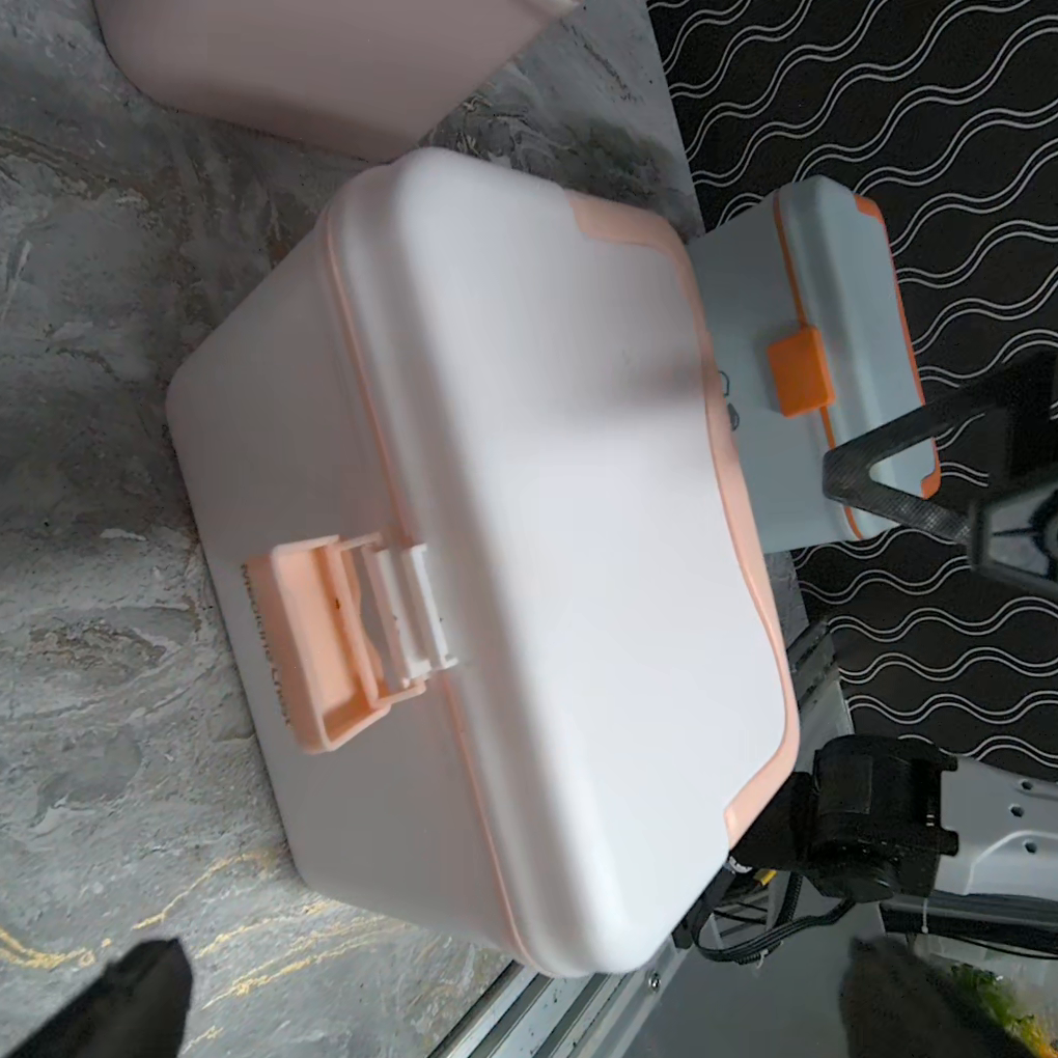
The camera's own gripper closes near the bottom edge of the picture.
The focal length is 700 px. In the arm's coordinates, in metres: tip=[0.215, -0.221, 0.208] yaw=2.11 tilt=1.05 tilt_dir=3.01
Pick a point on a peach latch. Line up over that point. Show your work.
Peach latch: at (342, 676)
Going straight down, the gripper lands at: (78, 880)
Error right in the picture ≈ 0.015 m
Error up in the picture ≈ 0.050 m
Picture right, in the arm's axes = (cos(yaw), sin(yaw)) = (cos(2.11), sin(2.11)) = (-0.513, 0.858)
Picture up, in the arm's axes = (-sin(yaw), cos(yaw)) = (-0.858, -0.513)
Move = error right * picture right + error up * picture up = 0.015 * (-0.513, 0.858) + 0.050 * (-0.858, -0.513) = (-0.051, -0.013) m
Target = tip + move = (0.215, -0.221) + (-0.051, -0.013) = (0.164, -0.234) m
Length of the move = sqrt((-0.051)^2 + (-0.013)^2) = 0.053 m
Lined up before moving (within 0.02 m)? 0.053 >= 0.02, so no
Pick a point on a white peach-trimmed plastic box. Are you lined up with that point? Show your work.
White peach-trimmed plastic box: at (452, 434)
Going straight down, the gripper lands at: (78, 880)
Error right in the picture ≈ 0.025 m
Error up in the picture ≈ 0.105 m
Picture right, in the arm's axes = (cos(yaw), sin(yaw)) = (cos(2.11), sin(2.11)) = (-0.513, 0.858)
Picture up, in the arm's axes = (-sin(yaw), cos(yaw)) = (-0.858, -0.513)
Move = error right * picture right + error up * picture up = 0.025 * (-0.513, 0.858) + 0.105 * (-0.858, -0.513) = (-0.103, -0.032) m
Target = tip + move = (0.215, -0.221) + (-0.103, -0.032) = (0.112, -0.253) m
Length of the move = sqrt((-0.103)^2 + (-0.032)^2) = 0.108 m
Lined up (within 0.02 m)? 0.108 >= 0.02, so no
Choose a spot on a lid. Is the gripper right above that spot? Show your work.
Lid: at (522, 308)
Going straight down, the gripper lands at: (78, 880)
Error right in the picture ≈ 0.044 m
Error up in the picture ≈ 0.145 m
Picture right, in the arm's axes = (cos(yaw), sin(yaw)) = (cos(2.11), sin(2.11)) = (-0.513, 0.858)
Picture up, in the arm's axes = (-sin(yaw), cos(yaw)) = (-0.858, -0.513)
Move = error right * picture right + error up * picture up = 0.044 * (-0.513, 0.858) + 0.145 * (-0.858, -0.513) = (-0.147, -0.037) m
Target = tip + move = (0.215, -0.221) + (-0.147, -0.037) = (0.068, -0.258) m
Length of the move = sqrt((-0.147)^2 + (-0.037)^2) = 0.152 m
Lined up (within 0.02 m)? 0.152 >= 0.02, so no
